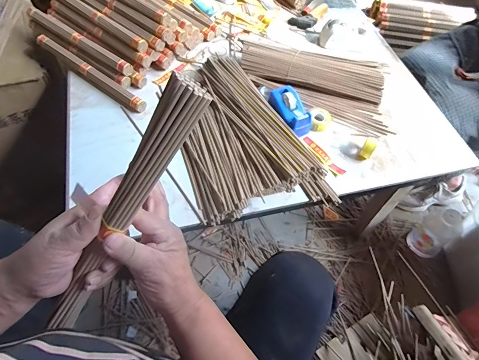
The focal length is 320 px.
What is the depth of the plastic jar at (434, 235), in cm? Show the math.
Opposite edges: (413, 252), (457, 210)
Actual size ~ 17.7 cm
Apparent size = sqrt((457 - 413)**2 + (252 - 210)**2) = 61 px
Depth = focal length * actual size / apparent size = 320 * 17.7 / 61 = 92.9 cm
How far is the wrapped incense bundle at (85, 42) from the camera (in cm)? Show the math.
Opposite edges: (28, 11), (131, 73)
Actual size ~ 26.1 cm
Apparent size = sqrt((131 - 28)**2 + (73 - 11)**2) = 120 px
Depth = focal length * actual size / apparent size = 320 * 26.1 / 120 = 69.6 cm
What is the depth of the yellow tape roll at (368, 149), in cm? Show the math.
Opposite edges: (374, 138), (360, 160)
Actual size ~ 5.0 cm
Apparent size = sqrt((374 - 360)**2 + (160 - 138)**2) = 26 px
Depth = focal length * actual size / apparent size = 320 * 5.0 / 26 = 61.5 cm
